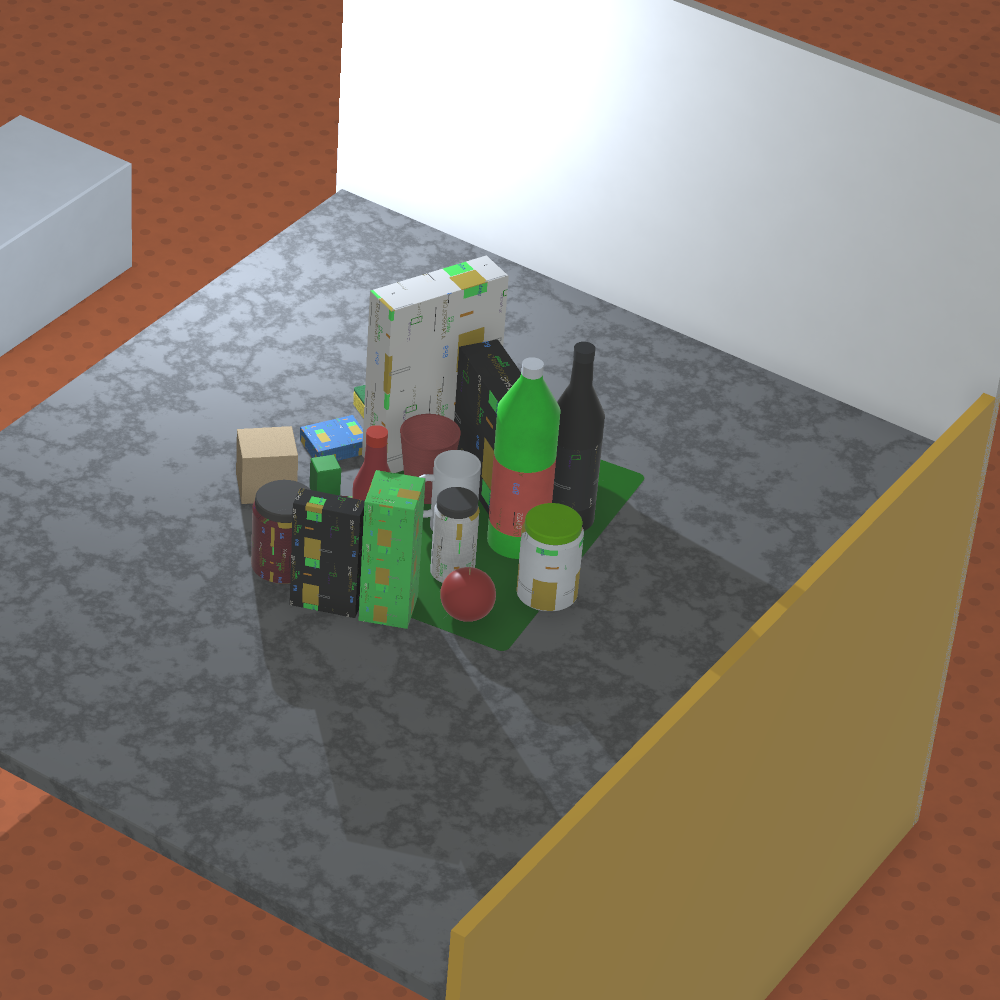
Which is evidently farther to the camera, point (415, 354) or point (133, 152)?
point (133, 152)

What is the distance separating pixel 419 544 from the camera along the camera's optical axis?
4.55 meters

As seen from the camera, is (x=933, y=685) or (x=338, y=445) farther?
(x=933, y=685)

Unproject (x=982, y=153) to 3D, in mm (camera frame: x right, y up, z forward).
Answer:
(685, 492, 4685)

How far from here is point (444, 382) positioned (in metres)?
4.79

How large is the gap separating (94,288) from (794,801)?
2.22 meters

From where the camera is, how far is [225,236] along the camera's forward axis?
21.880 ft

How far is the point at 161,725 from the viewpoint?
4377mm

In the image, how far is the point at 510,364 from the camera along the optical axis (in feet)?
15.51

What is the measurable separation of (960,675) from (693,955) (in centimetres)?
120.3

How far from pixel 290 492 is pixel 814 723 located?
834 millimetres

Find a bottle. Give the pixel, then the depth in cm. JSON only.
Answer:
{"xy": [579, 439], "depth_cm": 465.4}

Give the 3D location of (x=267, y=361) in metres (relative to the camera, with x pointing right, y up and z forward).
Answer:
(-0.356, 0.212, 5.045)

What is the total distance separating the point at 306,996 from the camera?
16.519ft

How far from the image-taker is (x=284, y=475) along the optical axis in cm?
474.3

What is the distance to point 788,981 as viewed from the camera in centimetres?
512.5

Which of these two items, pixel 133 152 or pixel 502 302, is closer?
pixel 502 302

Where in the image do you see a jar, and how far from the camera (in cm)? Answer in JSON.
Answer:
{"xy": [273, 530], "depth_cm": 456.1}

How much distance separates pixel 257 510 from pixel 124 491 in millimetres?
287
